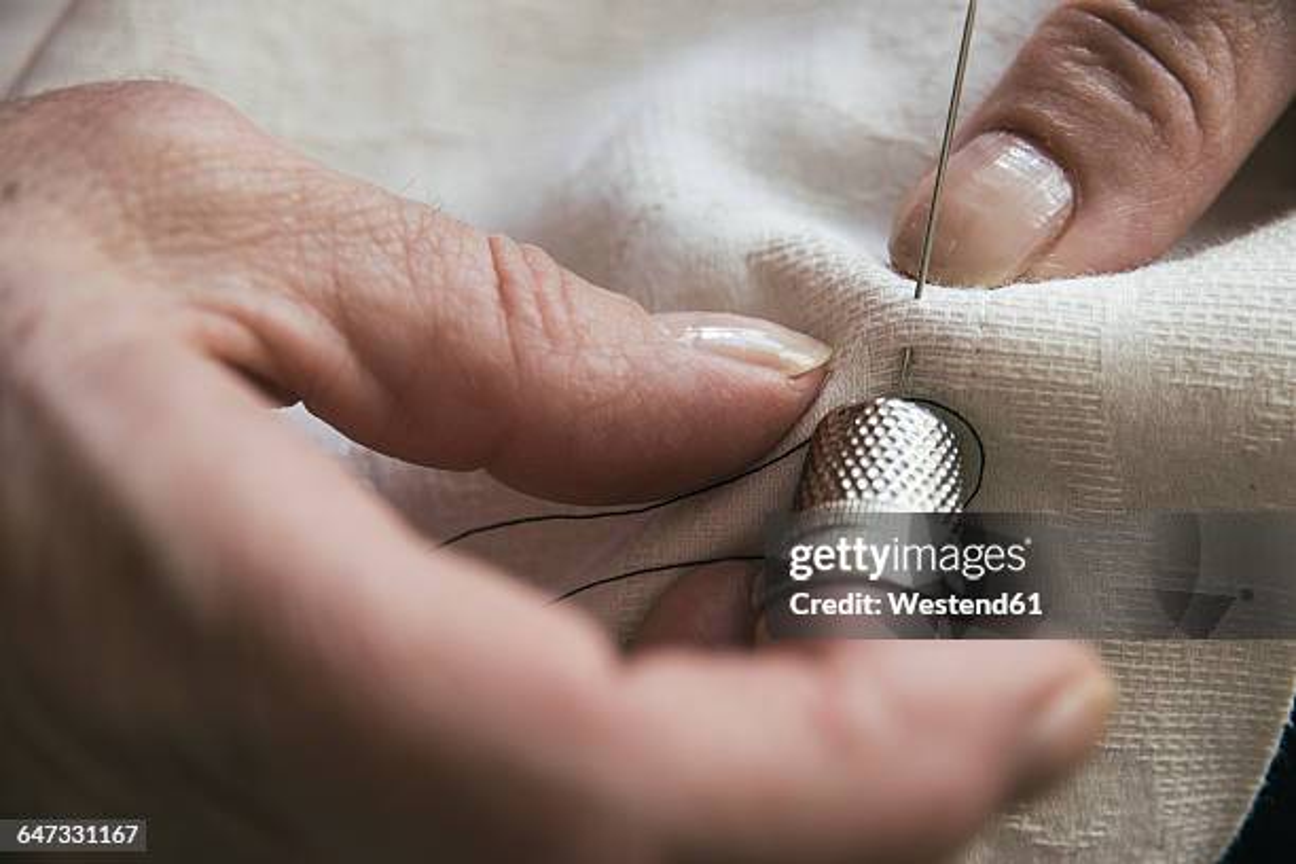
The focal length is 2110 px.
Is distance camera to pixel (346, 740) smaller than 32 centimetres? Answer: yes
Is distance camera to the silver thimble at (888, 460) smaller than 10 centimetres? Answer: no
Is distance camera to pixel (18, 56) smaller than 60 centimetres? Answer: yes
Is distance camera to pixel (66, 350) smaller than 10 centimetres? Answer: no
